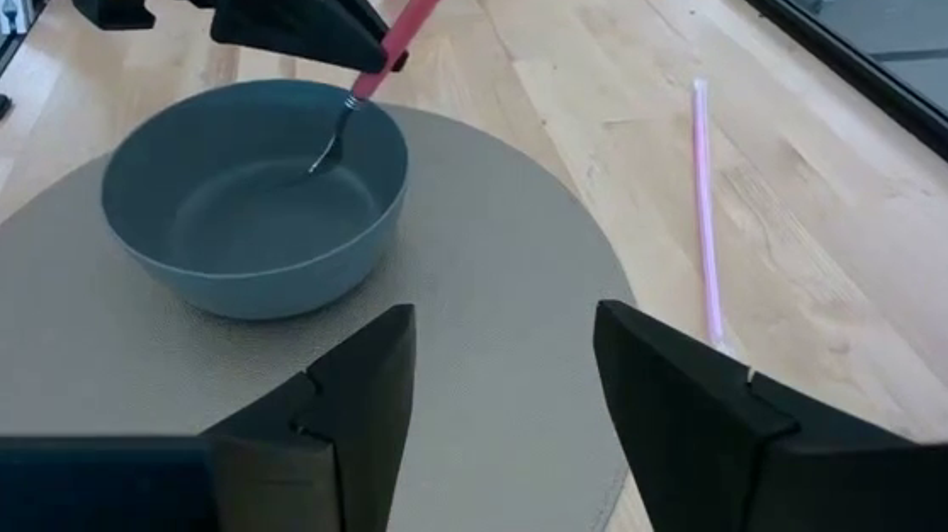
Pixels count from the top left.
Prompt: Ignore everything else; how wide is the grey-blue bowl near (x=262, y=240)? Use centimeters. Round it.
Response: approximately 16 cm

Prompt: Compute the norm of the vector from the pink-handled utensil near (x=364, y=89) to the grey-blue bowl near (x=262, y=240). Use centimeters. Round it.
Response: approximately 13 cm

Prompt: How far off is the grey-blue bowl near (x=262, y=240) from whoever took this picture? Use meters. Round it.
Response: approximately 0.34 m

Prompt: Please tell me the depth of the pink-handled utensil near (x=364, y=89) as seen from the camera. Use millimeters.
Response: approximately 262 mm

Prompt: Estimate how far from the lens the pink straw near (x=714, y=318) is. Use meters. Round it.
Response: approximately 0.32 m

